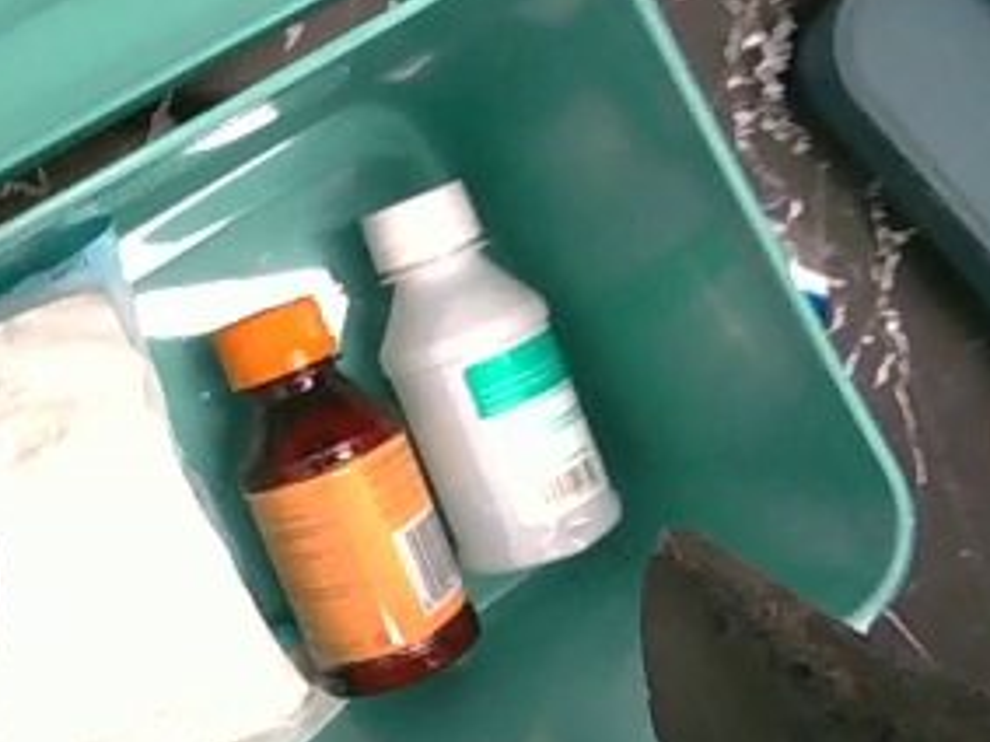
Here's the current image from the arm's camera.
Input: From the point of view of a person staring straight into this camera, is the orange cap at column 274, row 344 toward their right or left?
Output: right
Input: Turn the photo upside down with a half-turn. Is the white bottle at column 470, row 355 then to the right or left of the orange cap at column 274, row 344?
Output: left
